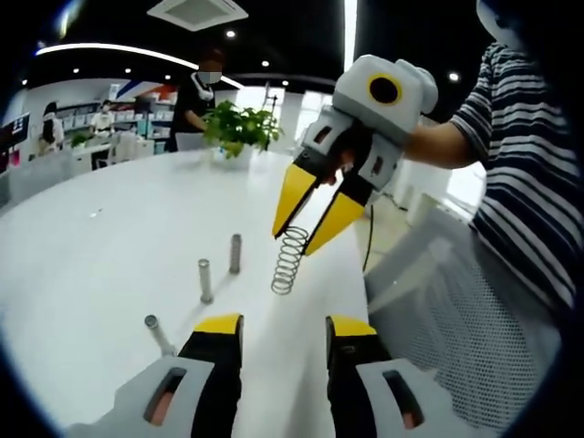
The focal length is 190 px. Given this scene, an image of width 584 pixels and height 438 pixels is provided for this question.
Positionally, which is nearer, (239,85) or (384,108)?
(384,108)

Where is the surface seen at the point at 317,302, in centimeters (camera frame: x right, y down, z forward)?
(3.6, 10.0, 23.7)

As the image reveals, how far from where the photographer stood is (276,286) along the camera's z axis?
0.24m

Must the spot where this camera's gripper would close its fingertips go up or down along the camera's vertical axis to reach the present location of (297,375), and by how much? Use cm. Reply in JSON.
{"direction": "down", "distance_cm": 8.2}

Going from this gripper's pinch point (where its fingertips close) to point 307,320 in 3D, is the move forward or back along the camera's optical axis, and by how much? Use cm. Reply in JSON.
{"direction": "forward", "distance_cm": 9.2}

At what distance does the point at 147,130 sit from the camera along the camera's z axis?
264.7 centimetres

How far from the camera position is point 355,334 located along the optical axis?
0.08 m

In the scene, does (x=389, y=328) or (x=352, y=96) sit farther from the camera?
(x=389, y=328)

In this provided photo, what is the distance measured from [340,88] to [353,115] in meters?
0.03

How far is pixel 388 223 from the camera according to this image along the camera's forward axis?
3.11 m

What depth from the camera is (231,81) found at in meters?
3.88

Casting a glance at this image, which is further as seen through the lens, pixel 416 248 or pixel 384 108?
pixel 416 248

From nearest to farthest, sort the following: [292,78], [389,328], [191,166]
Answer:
[389,328]
[191,166]
[292,78]

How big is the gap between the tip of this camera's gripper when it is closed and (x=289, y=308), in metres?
0.11

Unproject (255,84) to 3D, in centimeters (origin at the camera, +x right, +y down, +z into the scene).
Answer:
(-89.5, -363.7, 396.4)

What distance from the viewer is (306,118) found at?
418.8cm

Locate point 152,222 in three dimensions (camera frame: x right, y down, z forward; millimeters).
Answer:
(-278, -7, 322)

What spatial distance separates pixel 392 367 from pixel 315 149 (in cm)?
14.2

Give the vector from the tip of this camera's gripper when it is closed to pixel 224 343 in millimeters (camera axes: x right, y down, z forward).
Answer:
(-33, -4, -42)

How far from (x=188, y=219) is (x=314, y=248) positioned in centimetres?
33.4

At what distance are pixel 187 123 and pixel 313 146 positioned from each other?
1518 millimetres

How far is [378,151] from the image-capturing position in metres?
0.14

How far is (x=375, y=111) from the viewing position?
0.422 feet

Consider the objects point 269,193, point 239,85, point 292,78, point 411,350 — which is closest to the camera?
point 411,350

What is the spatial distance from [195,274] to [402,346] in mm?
287

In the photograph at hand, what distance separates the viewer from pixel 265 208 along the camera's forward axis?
48.9 cm

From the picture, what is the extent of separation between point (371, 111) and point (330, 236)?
11.1 cm
